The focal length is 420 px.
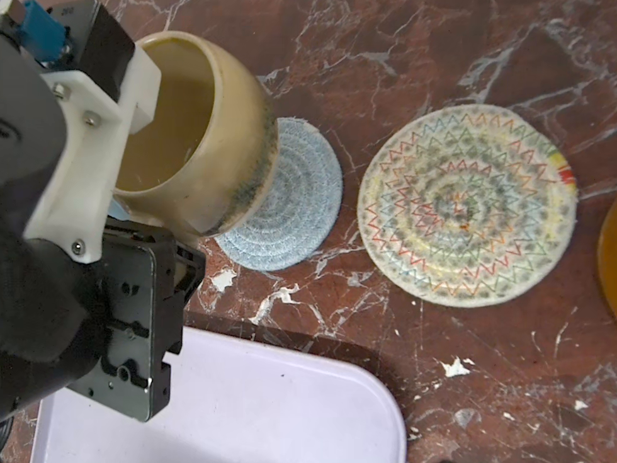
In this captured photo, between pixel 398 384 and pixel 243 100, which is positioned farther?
pixel 398 384

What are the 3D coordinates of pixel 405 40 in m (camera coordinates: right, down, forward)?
(0.058, -0.116, 0.300)

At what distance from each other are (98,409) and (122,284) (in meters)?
0.250

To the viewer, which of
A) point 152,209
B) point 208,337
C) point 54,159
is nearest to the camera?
point 54,159

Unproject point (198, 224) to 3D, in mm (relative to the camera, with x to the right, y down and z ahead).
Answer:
(-58, -3, 216)

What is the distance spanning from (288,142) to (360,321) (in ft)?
0.409

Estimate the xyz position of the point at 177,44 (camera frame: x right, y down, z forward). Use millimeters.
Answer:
(-68, -91, 213)

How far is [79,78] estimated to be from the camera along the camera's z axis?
13.9 centimetres

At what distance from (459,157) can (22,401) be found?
0.803ft

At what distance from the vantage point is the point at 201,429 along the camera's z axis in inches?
11.69

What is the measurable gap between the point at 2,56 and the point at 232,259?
0.239 metres

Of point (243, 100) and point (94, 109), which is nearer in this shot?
point (94, 109)

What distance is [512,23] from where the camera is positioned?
27.9 centimetres

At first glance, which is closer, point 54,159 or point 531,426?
point 54,159

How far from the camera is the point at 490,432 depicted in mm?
245

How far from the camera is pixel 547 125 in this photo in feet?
0.862

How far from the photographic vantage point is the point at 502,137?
263mm

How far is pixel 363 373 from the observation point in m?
0.254

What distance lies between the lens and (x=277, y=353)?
0.282 meters

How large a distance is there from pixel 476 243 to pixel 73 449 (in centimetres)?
34.7

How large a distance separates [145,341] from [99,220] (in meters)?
0.045

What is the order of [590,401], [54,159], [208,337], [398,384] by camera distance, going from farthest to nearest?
[208,337], [398,384], [590,401], [54,159]

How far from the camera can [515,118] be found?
26.2 cm
